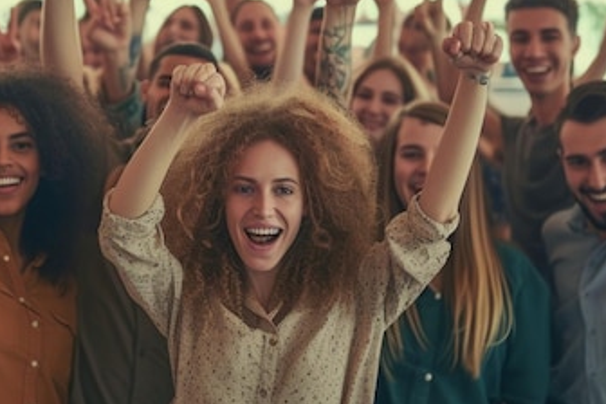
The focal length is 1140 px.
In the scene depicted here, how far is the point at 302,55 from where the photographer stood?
106 inches

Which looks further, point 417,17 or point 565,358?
point 417,17

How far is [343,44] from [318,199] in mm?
795

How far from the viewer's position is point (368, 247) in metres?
1.87

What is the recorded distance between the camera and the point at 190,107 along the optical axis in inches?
63.3

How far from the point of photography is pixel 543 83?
9.74ft

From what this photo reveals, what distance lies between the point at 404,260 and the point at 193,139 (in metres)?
0.42

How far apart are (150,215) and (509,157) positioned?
1460mm

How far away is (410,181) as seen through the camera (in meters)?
2.21

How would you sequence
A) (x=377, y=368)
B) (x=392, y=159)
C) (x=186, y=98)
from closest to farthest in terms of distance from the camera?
(x=186, y=98) < (x=377, y=368) < (x=392, y=159)

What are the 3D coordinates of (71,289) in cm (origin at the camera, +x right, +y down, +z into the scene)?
(-41, 15, 200)

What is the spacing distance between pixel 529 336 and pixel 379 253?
484 millimetres

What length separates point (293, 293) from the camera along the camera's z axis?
71.0 inches

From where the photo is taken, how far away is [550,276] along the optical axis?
2.43m

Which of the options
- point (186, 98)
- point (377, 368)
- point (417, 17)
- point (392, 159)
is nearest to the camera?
point (186, 98)

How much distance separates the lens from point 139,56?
3.87 metres

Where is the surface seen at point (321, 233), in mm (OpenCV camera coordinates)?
(30, 50, 1831)

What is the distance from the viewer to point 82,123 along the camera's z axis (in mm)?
2092

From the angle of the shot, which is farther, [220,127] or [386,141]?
[386,141]

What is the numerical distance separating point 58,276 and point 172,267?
30 centimetres

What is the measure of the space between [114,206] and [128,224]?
4 cm

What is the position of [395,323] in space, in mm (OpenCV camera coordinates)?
(166, 217, 2063)

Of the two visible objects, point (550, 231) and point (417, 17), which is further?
point (417, 17)
